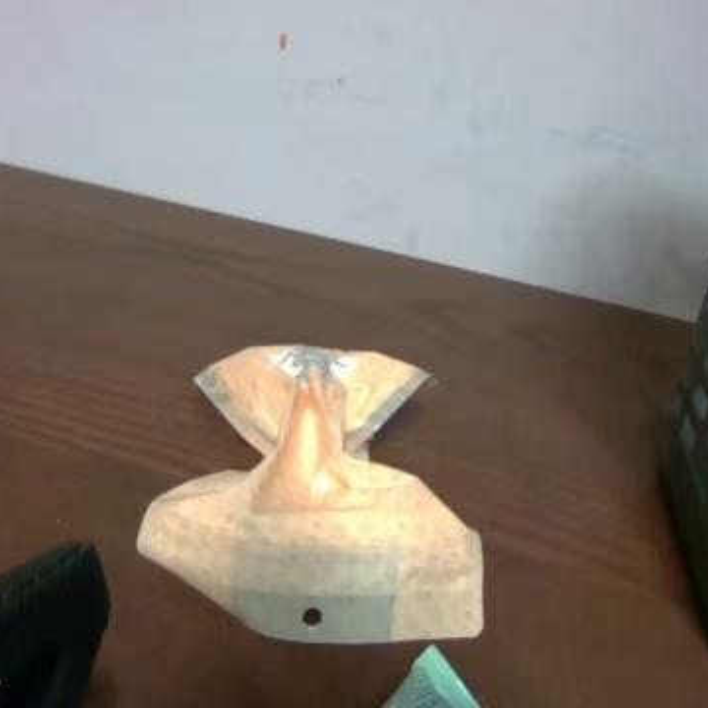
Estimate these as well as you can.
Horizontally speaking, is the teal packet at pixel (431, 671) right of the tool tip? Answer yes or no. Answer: yes
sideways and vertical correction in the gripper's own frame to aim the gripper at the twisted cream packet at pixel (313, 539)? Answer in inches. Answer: It's 1.5 in left and 4.3 in down in the gripper's frame.
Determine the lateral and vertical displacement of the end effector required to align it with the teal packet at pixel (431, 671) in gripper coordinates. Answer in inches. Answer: The alignment correction needed for the teal packet at pixel (431, 671) in the end effector's frame is 0.4 in right and 6.0 in down.
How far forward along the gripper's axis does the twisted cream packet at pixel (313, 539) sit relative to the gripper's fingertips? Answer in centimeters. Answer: 12.9 cm more.
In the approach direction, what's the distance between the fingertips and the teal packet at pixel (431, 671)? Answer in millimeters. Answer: 101 mm.
